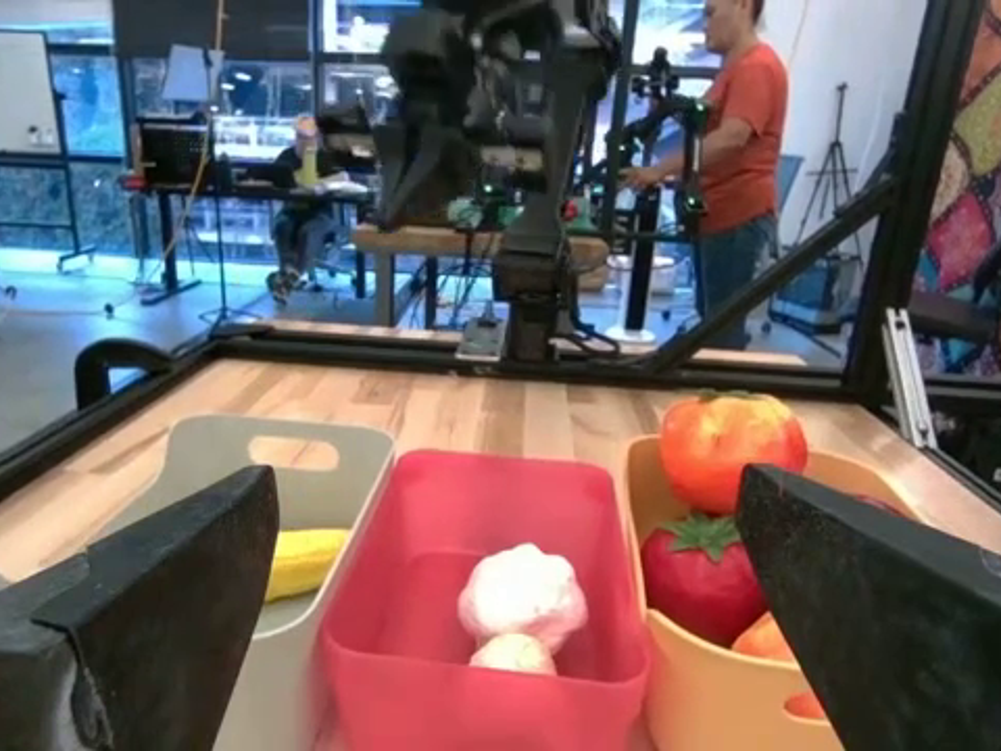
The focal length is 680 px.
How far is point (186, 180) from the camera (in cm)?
374.5
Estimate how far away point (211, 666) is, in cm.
8.4
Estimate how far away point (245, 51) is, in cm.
378.2
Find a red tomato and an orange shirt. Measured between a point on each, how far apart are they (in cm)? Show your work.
Red tomato: pixel (728, 430), depth ≈ 34.0 cm
Orange shirt: pixel (747, 92), depth ≈ 216.3 cm
Difference across the image ≈ 126.7 cm
Depth difference = 216.3 - 34.0 = 182.3 cm
Straight-line distance = √(difference across the image² + depth difference²) = √(126.7² + 182.3²) = 222.0 cm
